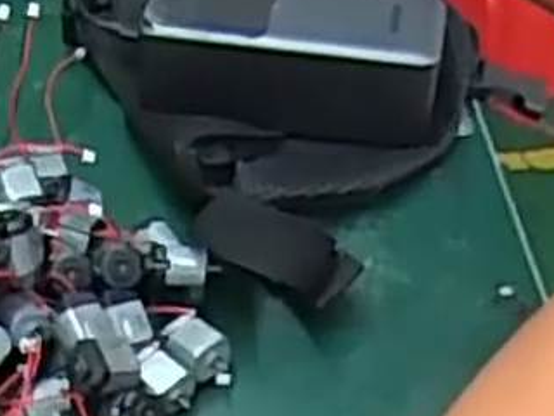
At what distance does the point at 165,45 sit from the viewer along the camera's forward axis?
540 mm

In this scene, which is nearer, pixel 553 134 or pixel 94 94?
pixel 94 94

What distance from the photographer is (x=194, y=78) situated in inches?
21.59

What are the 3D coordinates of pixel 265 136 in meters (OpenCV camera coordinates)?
(-0.005, -0.032, 0.550)

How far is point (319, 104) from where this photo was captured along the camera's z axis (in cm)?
54.9

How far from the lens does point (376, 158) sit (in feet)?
1.809

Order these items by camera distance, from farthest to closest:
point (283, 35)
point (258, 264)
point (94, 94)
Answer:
point (94, 94), point (283, 35), point (258, 264)

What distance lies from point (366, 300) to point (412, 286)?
0.020m

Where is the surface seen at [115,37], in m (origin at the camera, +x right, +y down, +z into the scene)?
(-0.077, -0.081, 0.588)

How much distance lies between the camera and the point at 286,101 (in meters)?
0.549

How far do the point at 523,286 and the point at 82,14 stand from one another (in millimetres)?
246

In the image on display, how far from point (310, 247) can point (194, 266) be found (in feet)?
0.145

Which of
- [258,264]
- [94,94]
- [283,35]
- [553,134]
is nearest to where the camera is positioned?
[258,264]

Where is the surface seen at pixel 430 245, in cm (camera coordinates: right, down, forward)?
(6.2, 1.5, 51.6)

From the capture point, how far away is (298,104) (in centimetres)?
55.0

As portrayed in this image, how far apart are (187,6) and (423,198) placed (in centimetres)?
13.2

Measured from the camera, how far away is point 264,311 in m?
0.484

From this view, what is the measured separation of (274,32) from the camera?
1.745ft

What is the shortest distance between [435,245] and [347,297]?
51mm

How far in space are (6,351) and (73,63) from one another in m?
0.182

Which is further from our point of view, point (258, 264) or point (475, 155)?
point (475, 155)

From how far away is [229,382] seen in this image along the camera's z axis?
46.0 cm

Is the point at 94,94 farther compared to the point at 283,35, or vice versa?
the point at 94,94
